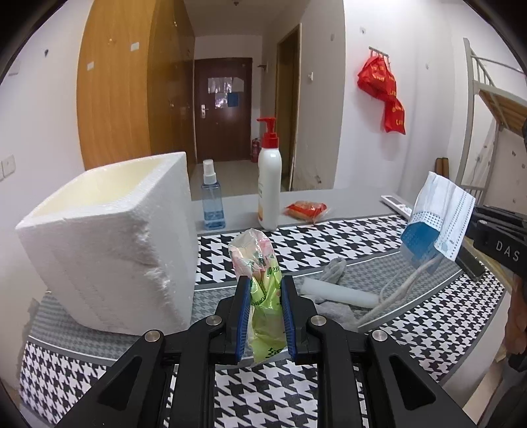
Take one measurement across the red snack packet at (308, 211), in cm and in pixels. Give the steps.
Physical size ≈ 7.9 cm
Endpoints: (285, 208), (322, 213)
Size in pixels = sqrt((322 - 285)^2 + (213 - 208)^2) = 37 px
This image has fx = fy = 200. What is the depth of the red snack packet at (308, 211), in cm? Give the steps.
Depth = focal length * physical size / size in pixels = 200 * 7.9 / 37 = 42.7 cm
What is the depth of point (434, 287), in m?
0.24
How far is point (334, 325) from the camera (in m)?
0.07
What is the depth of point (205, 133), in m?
3.29
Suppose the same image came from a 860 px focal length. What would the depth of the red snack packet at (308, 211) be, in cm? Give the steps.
Depth = focal length * physical size / size in pixels = 860 * 7.9 / 37 = 183.6 cm
